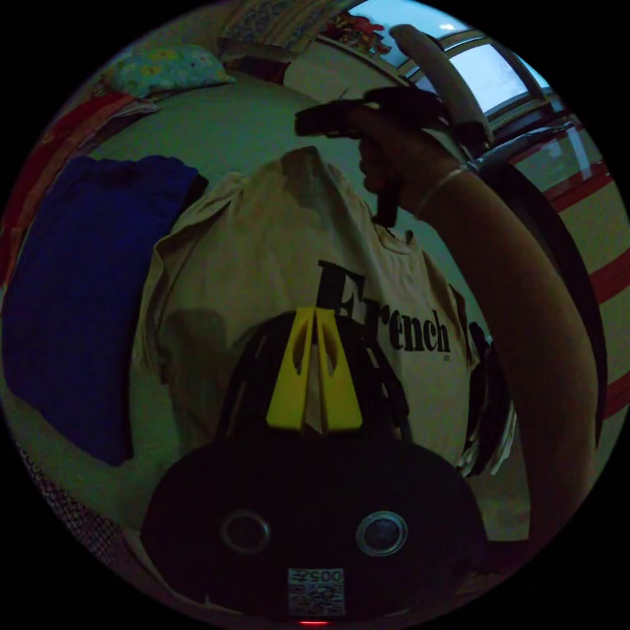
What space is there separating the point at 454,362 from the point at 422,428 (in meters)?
0.223

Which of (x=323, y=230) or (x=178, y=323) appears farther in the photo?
(x=323, y=230)

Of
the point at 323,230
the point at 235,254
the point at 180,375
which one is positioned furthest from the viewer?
the point at 323,230

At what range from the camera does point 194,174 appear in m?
0.161

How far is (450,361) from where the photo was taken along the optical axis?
403 mm

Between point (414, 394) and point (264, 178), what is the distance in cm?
46.3

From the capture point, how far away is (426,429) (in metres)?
0.306

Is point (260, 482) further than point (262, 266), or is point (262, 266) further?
point (262, 266)

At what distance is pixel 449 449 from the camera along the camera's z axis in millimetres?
339

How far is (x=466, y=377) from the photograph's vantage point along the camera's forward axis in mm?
436

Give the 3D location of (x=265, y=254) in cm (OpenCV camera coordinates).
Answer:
(-6.6, -8.3, 21.7)

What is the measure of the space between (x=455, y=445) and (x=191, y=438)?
0.596 meters

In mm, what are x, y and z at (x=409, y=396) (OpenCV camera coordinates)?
(165, 135, 297)

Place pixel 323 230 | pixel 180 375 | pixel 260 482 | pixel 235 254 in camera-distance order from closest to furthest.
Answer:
pixel 260 482 → pixel 180 375 → pixel 235 254 → pixel 323 230

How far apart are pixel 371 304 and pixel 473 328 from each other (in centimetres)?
50.5

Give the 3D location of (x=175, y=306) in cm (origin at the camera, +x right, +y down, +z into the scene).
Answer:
(-14.6, -1.5, 15.5)

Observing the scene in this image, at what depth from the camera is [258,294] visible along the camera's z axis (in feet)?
0.661

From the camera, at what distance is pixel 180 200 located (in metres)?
0.152

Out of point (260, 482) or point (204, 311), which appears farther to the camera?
point (204, 311)

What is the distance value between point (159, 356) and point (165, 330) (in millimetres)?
26

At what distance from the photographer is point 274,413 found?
65mm

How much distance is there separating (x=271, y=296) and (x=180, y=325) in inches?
4.10

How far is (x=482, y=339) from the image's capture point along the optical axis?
0.473 metres
